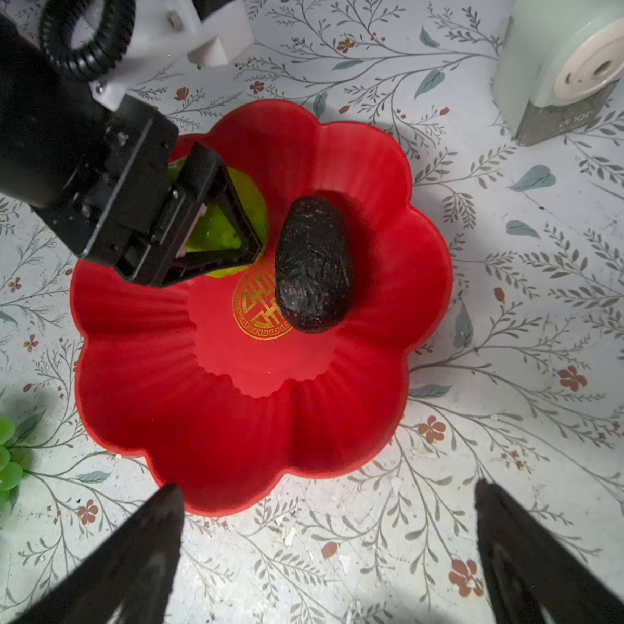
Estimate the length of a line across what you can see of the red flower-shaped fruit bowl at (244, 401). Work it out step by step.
Physical size ≈ 23.5 cm
Edges: (146, 459), (399, 148)
Size in the image = √((399 - 146)² + (459 - 148)²) = 401 px
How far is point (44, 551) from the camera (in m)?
0.251
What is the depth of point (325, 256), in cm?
20.9
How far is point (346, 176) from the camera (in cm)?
25.6
